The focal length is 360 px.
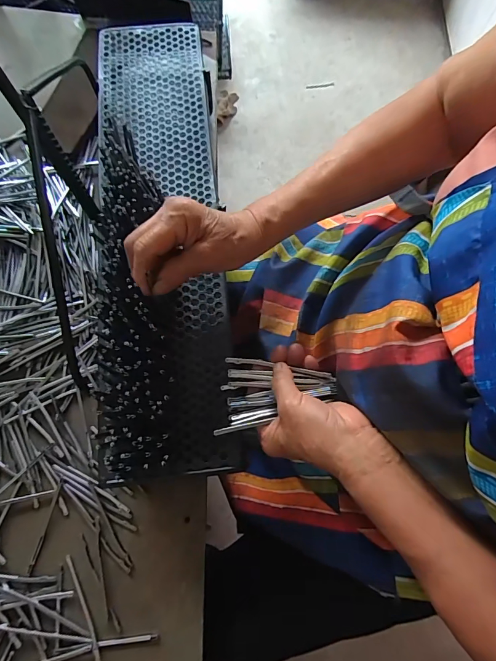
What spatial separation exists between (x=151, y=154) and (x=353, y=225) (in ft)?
0.908

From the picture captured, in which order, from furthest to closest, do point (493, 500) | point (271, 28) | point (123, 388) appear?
point (271, 28) > point (123, 388) > point (493, 500)

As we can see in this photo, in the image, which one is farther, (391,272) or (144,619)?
(144,619)

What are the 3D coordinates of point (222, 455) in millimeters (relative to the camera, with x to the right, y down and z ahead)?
(-26, 126, 366)

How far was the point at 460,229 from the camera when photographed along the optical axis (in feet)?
0.700

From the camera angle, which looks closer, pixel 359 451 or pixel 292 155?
pixel 359 451

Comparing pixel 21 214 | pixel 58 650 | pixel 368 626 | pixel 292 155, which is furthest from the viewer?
pixel 292 155

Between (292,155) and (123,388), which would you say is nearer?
(123,388)

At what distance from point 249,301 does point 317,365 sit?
17.2 centimetres

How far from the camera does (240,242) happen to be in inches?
12.43

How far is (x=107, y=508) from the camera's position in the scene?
16.36 inches

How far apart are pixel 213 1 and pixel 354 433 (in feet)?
3.055

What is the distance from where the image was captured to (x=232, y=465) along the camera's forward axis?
362 millimetres

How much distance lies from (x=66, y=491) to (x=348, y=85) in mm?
1471

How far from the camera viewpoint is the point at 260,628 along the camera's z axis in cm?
44.9

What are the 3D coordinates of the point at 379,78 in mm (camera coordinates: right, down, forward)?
(467, -896, 1274)

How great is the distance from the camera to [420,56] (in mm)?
1290

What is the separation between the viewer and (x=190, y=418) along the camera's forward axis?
1.231 ft

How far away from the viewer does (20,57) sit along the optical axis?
58.7cm

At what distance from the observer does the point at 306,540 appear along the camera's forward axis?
0.410 meters

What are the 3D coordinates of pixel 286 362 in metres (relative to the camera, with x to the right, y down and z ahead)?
(0.039, 0.032, 0.361)

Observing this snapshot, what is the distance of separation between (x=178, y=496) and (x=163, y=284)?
0.860ft

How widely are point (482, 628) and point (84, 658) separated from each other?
0.381 meters
